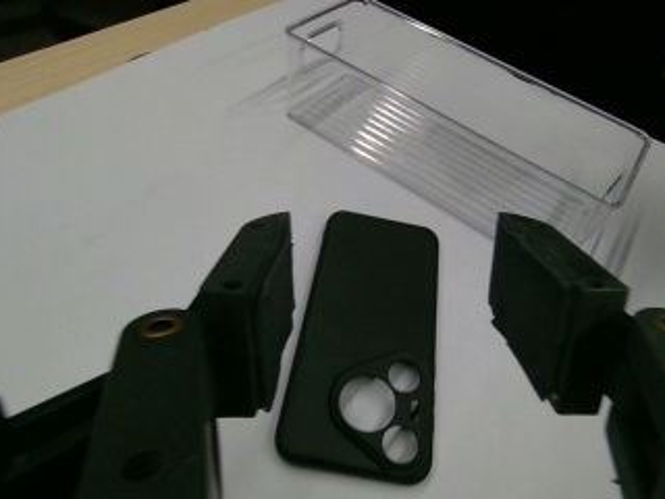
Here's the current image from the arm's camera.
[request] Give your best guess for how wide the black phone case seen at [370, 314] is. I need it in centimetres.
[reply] About 7.5 centimetres across.
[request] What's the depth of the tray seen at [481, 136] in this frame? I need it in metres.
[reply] Roughly 0.284 metres from the viewpoint.
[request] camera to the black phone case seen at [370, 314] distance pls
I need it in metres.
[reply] The black phone case seen at [370, 314] sits about 0.266 metres away.
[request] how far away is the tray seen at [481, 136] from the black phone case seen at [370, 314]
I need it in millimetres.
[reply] Around 131 millimetres, point to point.
